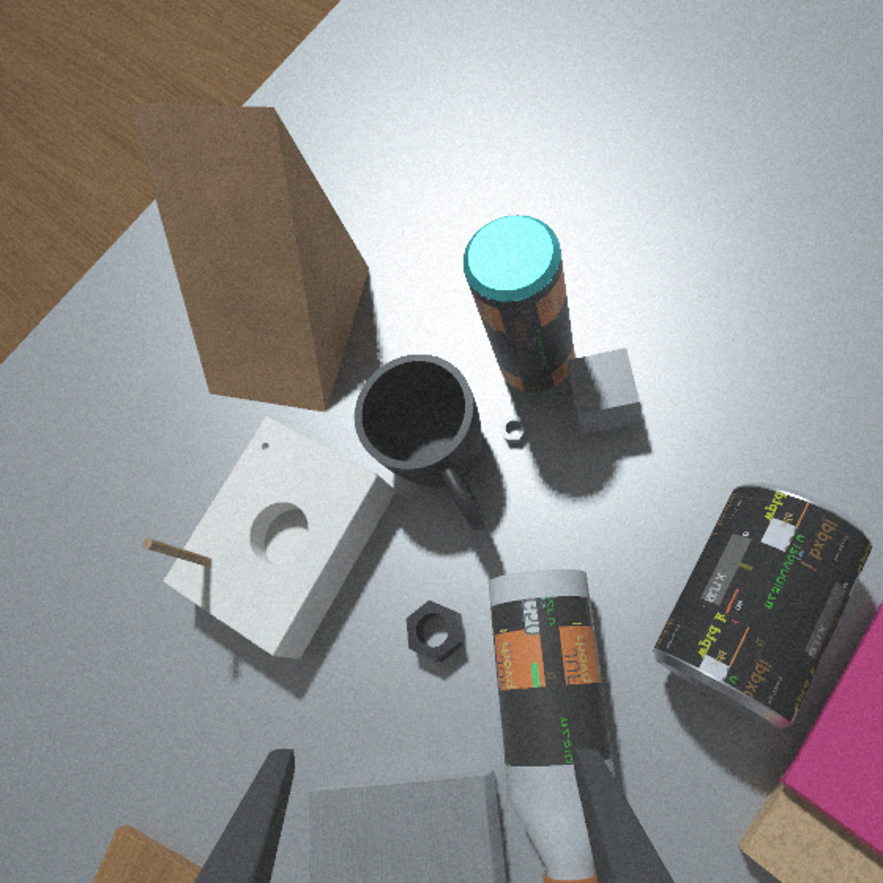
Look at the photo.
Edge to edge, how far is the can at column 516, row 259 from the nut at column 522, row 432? 0.020 m
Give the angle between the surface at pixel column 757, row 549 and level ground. 23 degrees
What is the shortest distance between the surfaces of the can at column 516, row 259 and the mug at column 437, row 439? 0.027 m
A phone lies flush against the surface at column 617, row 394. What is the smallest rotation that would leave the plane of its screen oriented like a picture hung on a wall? 90 degrees
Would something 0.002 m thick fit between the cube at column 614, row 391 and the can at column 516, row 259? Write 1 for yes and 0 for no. 1
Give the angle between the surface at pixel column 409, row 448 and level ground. 0 degrees
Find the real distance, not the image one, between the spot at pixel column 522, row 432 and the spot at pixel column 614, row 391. 0.068 m
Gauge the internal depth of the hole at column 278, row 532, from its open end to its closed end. 0.021 m
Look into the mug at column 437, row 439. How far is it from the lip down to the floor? 0.058 m
